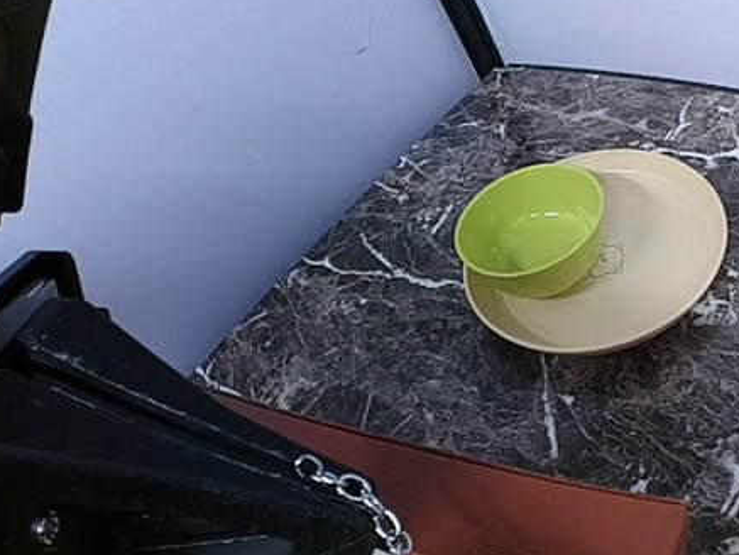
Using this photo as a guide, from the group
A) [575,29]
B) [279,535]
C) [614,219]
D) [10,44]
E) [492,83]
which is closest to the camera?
[10,44]

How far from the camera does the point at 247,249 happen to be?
638 millimetres

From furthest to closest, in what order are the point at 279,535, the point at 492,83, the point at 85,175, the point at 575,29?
the point at 492,83 > the point at 575,29 > the point at 85,175 > the point at 279,535

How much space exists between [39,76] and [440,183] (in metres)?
0.407

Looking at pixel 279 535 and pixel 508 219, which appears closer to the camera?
pixel 279 535

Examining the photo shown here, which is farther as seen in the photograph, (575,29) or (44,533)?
(575,29)

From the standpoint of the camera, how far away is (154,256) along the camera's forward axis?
577 millimetres

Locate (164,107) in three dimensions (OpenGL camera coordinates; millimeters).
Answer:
(-205, 170, -539)

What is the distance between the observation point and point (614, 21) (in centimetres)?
53.6

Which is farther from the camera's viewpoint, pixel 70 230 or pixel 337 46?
pixel 337 46

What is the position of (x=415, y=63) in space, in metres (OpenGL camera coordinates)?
(0.055, 0.268, -0.693)

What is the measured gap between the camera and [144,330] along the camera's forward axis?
590 mm

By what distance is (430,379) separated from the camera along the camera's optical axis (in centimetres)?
41.9

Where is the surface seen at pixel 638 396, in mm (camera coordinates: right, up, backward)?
(165, -73, -325)

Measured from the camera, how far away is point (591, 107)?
1.781 ft

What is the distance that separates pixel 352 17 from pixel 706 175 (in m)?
0.422

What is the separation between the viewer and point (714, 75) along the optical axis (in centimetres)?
48.4

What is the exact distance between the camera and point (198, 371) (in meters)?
0.576

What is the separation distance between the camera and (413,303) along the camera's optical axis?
483mm

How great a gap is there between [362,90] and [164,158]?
0.246 m

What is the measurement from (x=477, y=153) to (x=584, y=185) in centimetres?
19.8

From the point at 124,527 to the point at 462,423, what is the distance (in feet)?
0.969

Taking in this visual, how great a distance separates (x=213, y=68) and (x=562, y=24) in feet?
1.271
